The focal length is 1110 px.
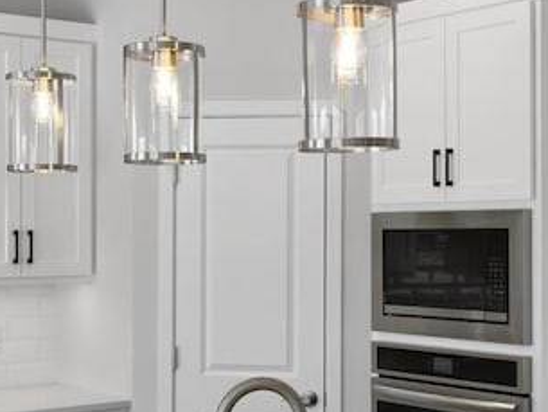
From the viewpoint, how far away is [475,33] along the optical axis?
12.4 feet

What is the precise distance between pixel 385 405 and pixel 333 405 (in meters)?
0.24

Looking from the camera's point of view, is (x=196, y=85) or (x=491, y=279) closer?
(x=196, y=85)

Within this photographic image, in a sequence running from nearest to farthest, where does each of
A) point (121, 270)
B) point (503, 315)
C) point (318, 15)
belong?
point (318, 15), point (503, 315), point (121, 270)

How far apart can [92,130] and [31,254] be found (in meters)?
0.59

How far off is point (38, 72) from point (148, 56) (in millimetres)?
350

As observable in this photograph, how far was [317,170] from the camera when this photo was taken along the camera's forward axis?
13.8ft

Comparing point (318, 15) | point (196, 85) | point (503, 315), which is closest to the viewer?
point (318, 15)

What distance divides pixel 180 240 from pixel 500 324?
1328 mm

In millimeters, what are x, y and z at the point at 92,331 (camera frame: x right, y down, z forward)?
(-760, 527, 4619)

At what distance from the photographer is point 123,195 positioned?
4425 mm

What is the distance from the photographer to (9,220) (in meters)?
4.39

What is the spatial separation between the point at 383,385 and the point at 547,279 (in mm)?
794

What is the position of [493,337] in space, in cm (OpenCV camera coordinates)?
(73, 44, 368)

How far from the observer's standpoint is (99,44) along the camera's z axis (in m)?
4.65

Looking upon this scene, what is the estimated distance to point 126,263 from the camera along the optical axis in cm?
439

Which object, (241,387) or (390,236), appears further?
(390,236)

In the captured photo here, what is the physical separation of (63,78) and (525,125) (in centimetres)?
183

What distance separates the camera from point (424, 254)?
155 inches

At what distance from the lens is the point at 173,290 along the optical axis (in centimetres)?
433

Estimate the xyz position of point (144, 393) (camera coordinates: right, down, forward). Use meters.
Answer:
(-0.51, 0.74, 4.34)

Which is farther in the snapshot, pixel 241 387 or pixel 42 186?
pixel 42 186

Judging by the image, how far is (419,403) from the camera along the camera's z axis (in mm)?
3900
